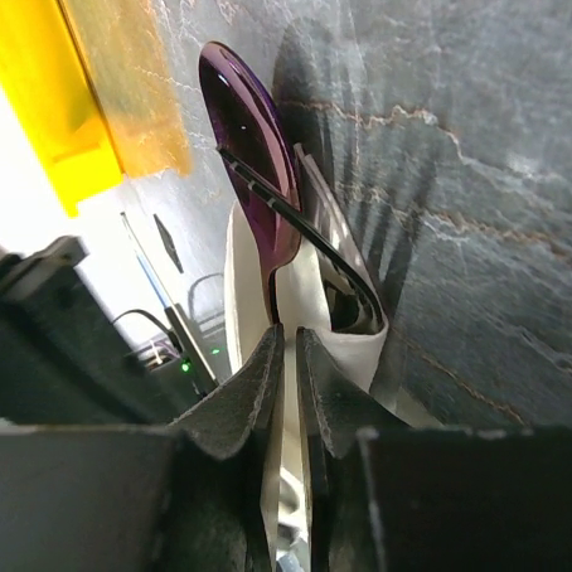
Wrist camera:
the glossy purple spoon side-to-side offset from the jaws (cm; positive means left) = 1.1
the glossy purple spoon forward distance from tips along the gripper's pointing direction (cm) = 1.7
